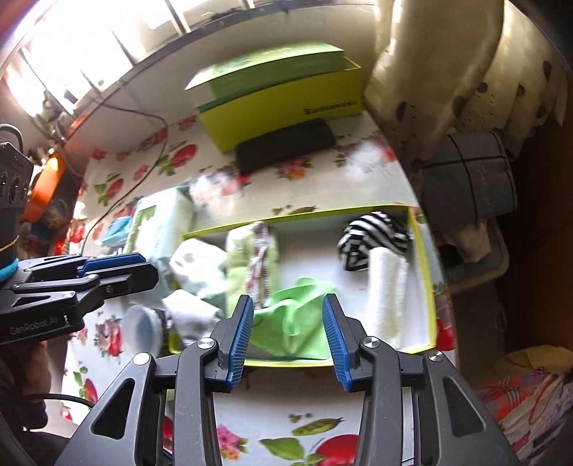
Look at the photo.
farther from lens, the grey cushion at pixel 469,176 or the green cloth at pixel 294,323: The grey cushion
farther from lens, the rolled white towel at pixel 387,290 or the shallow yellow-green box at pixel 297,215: The shallow yellow-green box
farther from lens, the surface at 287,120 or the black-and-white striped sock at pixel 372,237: The surface at 287,120
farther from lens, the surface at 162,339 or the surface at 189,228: The surface at 189,228
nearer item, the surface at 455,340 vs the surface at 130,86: The surface at 455,340
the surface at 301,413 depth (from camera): 18.5cm
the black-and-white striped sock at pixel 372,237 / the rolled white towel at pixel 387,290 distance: 5.5cm
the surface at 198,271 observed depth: 23.8cm
